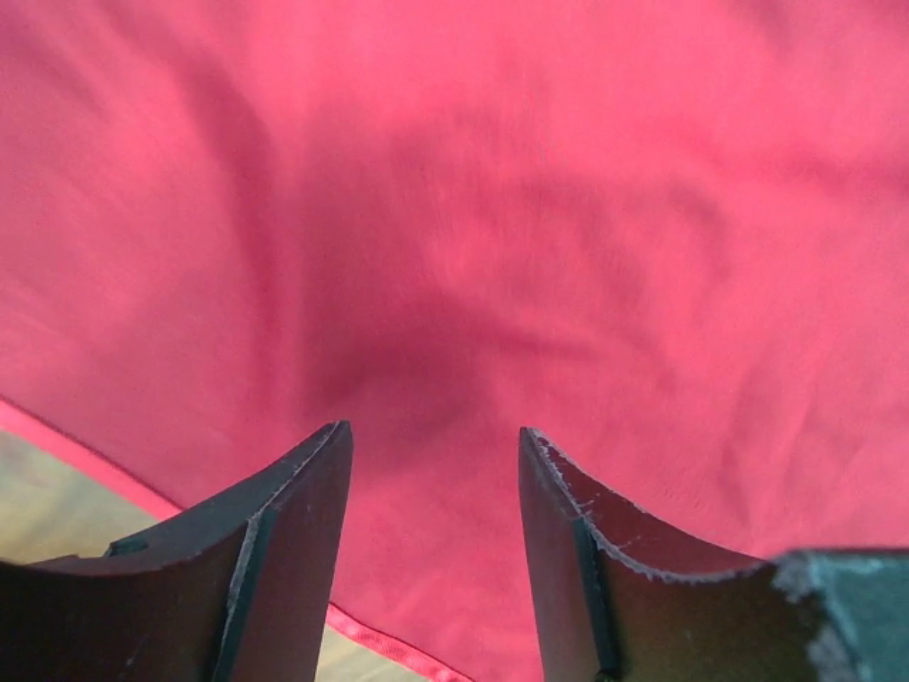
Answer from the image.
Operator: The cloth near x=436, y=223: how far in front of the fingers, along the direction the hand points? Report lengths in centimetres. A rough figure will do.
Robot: about 5 centimetres
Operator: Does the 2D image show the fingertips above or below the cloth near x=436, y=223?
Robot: below
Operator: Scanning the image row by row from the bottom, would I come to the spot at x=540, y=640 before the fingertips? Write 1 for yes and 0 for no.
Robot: 1
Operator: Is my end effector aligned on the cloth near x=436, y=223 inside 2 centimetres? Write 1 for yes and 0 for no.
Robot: 0
